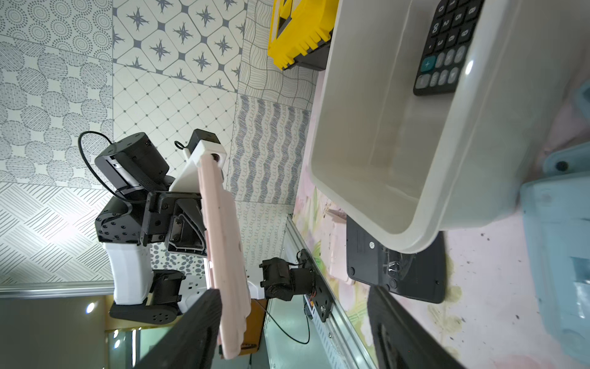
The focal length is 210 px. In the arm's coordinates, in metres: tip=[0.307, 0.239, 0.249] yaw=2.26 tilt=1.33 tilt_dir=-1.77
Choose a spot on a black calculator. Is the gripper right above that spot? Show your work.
Black calculator: at (451, 31)
Going straight down, the gripper lands at: (555, 289)
Gap right in the image ≈ 0.014 m, ignoring height (the point only appears left of the landing spot because of the viewpoint)
Gap up in the image ≈ 0.266 m
Image right, in the arm's axes = (cos(yaw), sin(yaw)) = (cos(2.26), sin(2.26)) = (-0.636, 0.772)
Image up, in the arm's axes = (-sin(yaw), cos(yaw)) = (-0.772, -0.636)
Move = gap right × image right + gap up × image up = 0.014 × (-0.636, 0.772) + 0.266 × (-0.772, -0.636) = (-0.214, -0.158) m
Goal = tip + move = (0.307, 0.239) + (-0.214, -0.158) = (0.093, 0.081) m
Distance to move = √((-0.214)² + (-0.158)²) = 0.266 m
Lined up (within 0.02 m)? 0.266 ≥ 0.02, so no
